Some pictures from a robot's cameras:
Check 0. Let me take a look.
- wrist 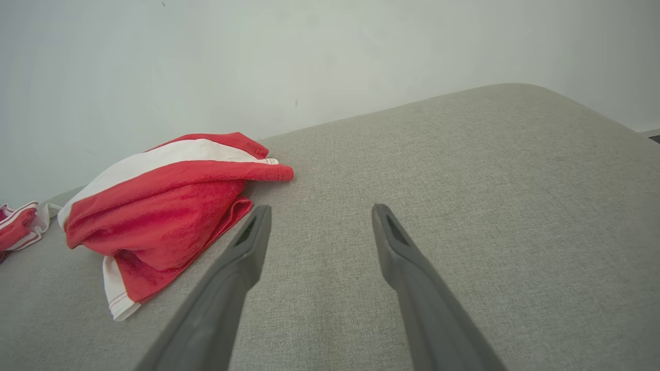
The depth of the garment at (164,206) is 230 mm.
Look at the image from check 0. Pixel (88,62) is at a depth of 510 mm.
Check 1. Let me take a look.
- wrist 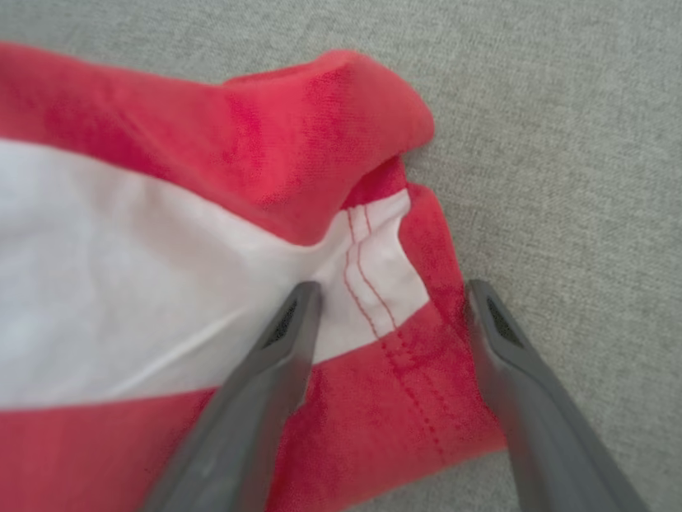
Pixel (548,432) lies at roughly 63 mm from the camera.
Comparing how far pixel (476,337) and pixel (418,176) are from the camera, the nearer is pixel (476,337).
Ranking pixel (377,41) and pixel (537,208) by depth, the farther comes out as pixel (377,41).
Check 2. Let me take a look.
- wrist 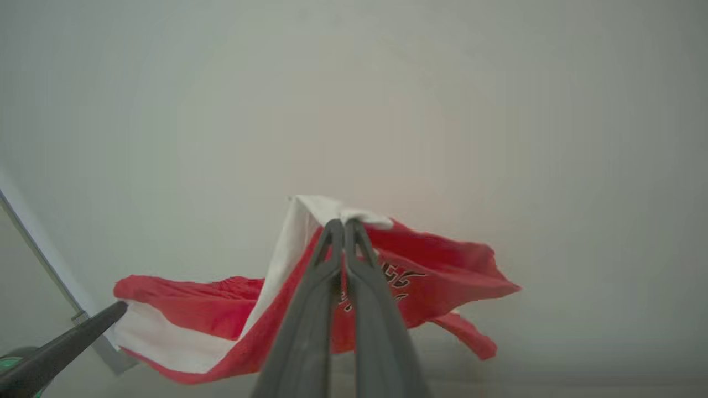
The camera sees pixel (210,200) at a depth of 494 mm.
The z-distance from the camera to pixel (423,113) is 315 mm.
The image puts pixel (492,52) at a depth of 271 mm.
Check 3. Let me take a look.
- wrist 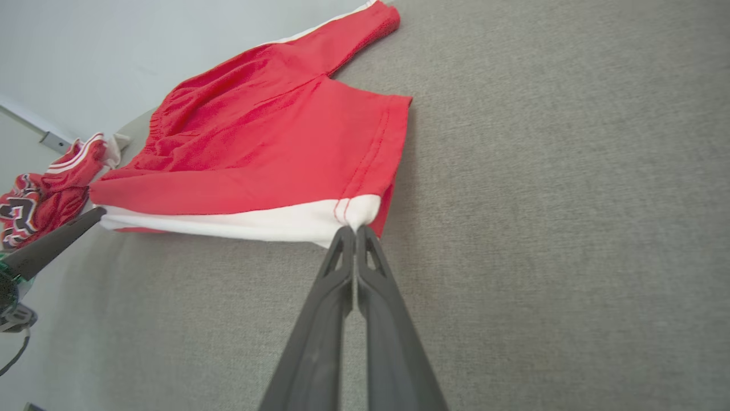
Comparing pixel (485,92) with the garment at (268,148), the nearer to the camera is pixel (485,92).
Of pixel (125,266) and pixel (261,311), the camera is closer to pixel (261,311).
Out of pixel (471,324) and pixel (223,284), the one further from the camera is pixel (223,284).
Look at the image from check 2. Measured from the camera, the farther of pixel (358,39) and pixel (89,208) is pixel (89,208).
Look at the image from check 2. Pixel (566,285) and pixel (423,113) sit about 285 mm from each other.
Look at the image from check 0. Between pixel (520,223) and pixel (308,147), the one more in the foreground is pixel (520,223).
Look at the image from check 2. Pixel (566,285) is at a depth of 337 mm.
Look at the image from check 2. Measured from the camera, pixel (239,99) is 391 mm away.
